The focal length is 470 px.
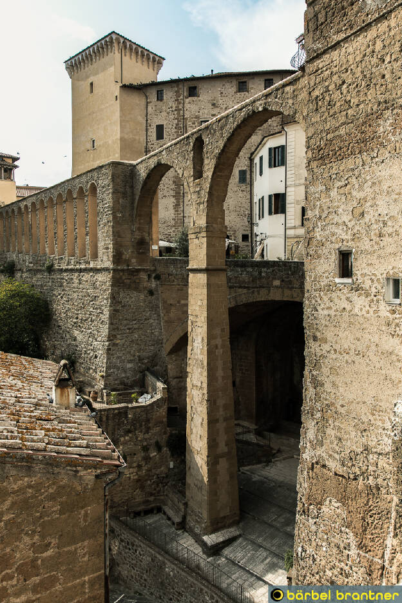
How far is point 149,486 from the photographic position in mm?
14508

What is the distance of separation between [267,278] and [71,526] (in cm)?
1151

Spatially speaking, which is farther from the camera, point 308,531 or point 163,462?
point 163,462

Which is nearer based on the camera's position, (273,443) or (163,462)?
(163,462)

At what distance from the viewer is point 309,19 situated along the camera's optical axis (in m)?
8.02

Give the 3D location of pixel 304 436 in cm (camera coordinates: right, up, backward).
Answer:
(186, -243, -841)

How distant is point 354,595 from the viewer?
7.24m

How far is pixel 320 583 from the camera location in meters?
7.86

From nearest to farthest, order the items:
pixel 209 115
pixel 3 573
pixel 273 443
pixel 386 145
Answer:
pixel 3 573 < pixel 386 145 < pixel 273 443 < pixel 209 115

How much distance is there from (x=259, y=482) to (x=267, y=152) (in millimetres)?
17358

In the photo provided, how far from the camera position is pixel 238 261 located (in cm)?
1570

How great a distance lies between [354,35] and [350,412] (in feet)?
19.5

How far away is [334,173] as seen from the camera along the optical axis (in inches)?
305

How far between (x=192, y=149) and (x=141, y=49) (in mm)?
23425

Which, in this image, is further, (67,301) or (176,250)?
(176,250)

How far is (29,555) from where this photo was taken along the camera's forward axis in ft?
16.4

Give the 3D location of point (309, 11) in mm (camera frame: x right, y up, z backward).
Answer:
(1868, 4993, -8023)

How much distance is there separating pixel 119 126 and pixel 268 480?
961 inches

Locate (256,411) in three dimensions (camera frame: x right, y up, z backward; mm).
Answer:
(2344, -4701, -19844)

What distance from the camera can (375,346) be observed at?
7137 mm

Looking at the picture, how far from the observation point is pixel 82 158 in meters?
34.0

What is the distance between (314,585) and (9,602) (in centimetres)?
532

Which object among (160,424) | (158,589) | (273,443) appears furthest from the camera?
(273,443)
